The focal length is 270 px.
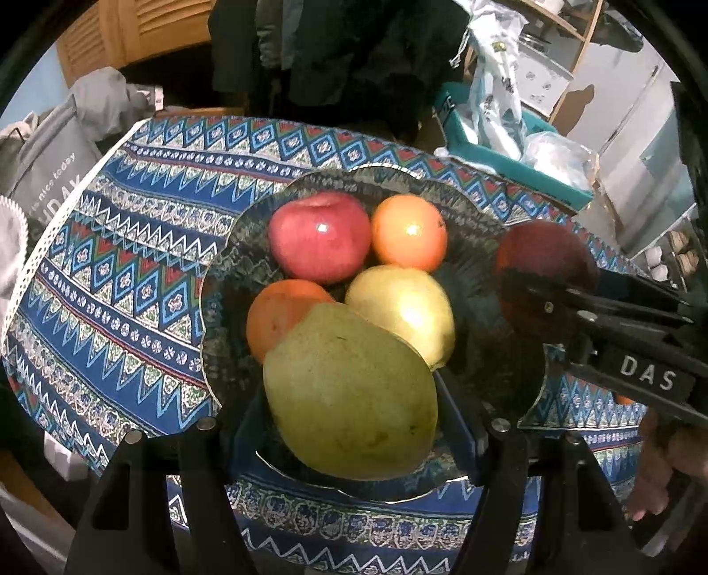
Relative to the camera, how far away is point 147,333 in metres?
0.181

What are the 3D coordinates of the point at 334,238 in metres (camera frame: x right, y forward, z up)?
(-0.011, 0.167, 0.037)

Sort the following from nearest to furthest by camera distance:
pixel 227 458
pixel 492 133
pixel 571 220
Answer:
pixel 227 458 → pixel 571 220 → pixel 492 133

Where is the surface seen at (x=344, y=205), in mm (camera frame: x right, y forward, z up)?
(-5, 176, 63)

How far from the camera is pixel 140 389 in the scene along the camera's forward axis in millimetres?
157

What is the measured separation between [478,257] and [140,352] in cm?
29.8

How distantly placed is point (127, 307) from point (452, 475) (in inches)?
11.20

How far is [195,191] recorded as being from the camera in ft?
0.781

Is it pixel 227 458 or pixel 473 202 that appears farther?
pixel 473 202

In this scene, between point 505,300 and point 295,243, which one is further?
point 295,243

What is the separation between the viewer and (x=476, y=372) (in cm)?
18.1

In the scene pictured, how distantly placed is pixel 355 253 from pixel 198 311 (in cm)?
13.7

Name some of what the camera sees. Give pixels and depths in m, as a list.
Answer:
- green pear [350,394]: 0.076 m
- orange [409,232]: 0.184 m
- red apple [320,237]: 0.165 m
- yellow apple [405,310]: 0.154 m

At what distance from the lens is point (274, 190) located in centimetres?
25.1

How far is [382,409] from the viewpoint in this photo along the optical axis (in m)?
0.076

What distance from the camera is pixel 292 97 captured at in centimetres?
37.8

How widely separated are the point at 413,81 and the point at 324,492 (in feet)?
2.034

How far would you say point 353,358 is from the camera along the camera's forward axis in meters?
0.081
